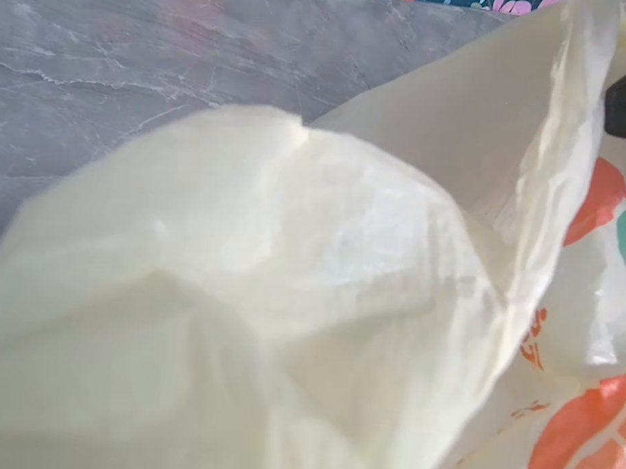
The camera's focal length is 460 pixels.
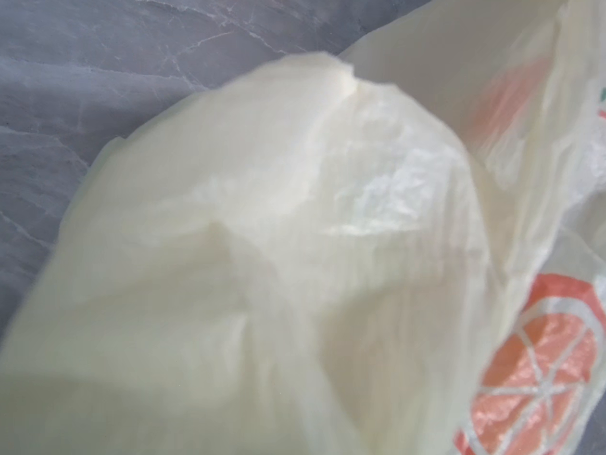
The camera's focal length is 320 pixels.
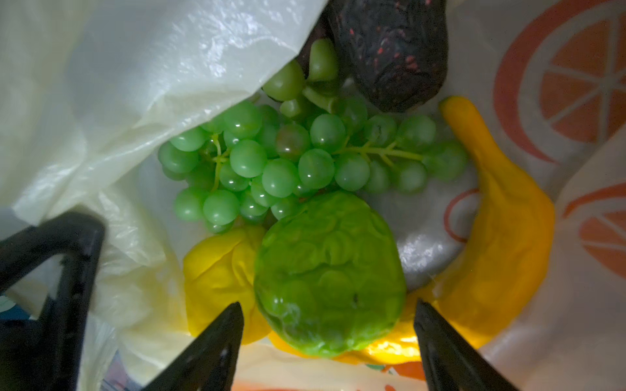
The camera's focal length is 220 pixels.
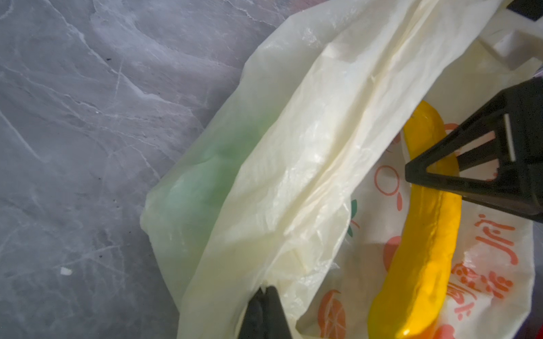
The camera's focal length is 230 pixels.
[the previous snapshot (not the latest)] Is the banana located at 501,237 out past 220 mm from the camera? No
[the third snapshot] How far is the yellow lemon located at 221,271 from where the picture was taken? Approximately 122 mm
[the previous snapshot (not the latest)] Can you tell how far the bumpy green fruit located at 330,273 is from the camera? Approximately 85 mm
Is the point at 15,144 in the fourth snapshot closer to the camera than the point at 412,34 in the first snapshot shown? Yes
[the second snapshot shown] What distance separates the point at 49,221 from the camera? Approximately 178 mm
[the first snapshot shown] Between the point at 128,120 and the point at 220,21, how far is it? Approximately 144 mm
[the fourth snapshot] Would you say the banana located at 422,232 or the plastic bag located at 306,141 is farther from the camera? The banana
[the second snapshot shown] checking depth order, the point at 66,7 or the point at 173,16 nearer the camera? The point at 66,7
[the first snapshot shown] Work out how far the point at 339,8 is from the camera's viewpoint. Approximately 491 mm
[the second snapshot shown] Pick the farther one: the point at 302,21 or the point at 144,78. The point at 302,21
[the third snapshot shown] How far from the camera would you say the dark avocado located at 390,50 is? Approximately 81 mm
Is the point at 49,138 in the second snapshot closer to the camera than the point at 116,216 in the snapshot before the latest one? No
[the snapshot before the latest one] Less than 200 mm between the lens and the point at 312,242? Yes
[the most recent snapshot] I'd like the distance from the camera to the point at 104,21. Approximately 191 mm
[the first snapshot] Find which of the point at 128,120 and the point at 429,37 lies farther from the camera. The point at 429,37
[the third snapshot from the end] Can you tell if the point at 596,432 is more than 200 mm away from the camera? Yes
